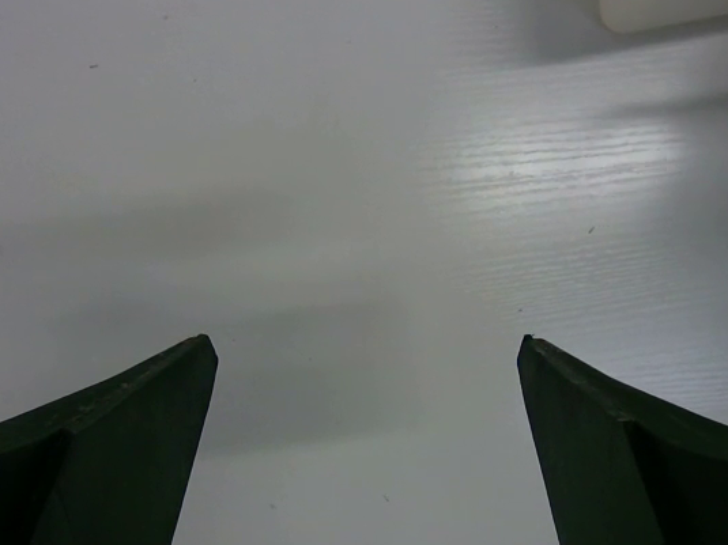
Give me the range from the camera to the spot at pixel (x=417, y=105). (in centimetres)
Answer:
26.0 cm.
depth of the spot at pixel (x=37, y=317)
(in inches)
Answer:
11.0 in.
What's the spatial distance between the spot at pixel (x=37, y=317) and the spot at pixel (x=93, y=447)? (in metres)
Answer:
0.224 m.
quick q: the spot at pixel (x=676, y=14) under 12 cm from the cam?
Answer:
No.
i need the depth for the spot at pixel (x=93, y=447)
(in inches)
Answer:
3.6 in.
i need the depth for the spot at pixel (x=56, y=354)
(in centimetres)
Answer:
28.1 cm.
